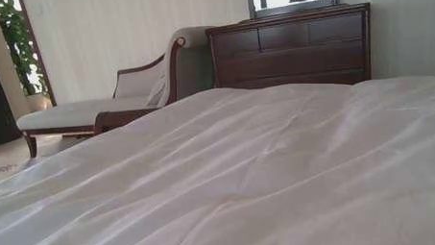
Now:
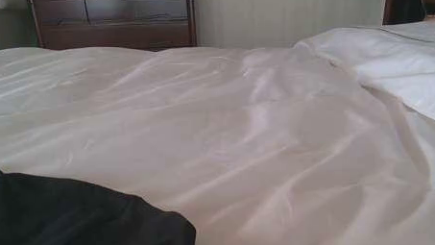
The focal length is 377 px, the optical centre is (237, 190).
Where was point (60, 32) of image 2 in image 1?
[233, 63]
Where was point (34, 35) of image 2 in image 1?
[210, 67]
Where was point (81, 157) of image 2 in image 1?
out of view
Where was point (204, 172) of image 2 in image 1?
out of view
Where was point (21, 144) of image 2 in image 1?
out of view
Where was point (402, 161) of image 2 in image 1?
out of view
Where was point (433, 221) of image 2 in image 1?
out of view
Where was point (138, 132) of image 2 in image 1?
out of view
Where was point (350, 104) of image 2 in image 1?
out of view
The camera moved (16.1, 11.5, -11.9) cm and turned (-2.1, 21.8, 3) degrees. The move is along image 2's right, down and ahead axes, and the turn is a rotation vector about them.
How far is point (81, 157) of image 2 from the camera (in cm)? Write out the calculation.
Same point in image 1: out of view, so can't triangulate
Depth by eye ≈ 41.5 cm
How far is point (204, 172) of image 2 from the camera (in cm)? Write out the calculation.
Same point in image 1: out of view, so can't triangulate
Depth by eye ≈ 39.0 cm
